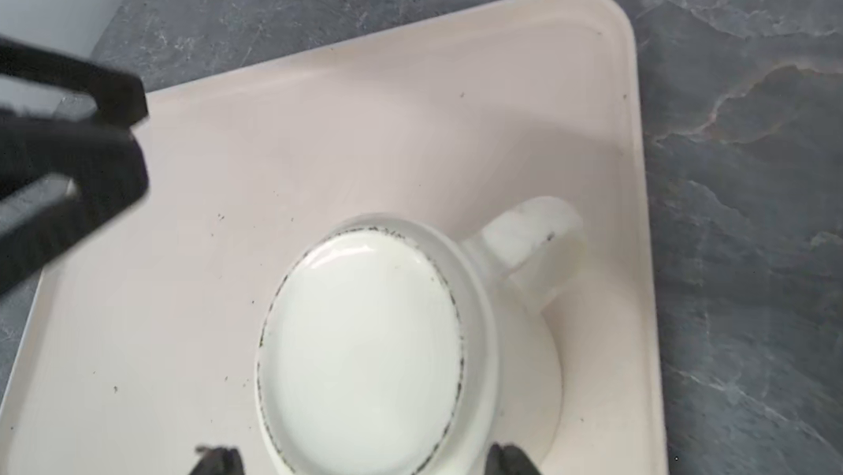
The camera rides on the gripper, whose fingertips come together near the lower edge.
**Do you need to move left to be aligned with the tray near (439, 119)? Answer yes or no.**
No

**Is the mug near (407, 368) located at the right of the gripper, in this picture? Answer yes or no.**
Yes

**left/right distance from the fingertips to the handle near (529, 250)
Tell me briefly.**
0.05 m to the right, more or less.

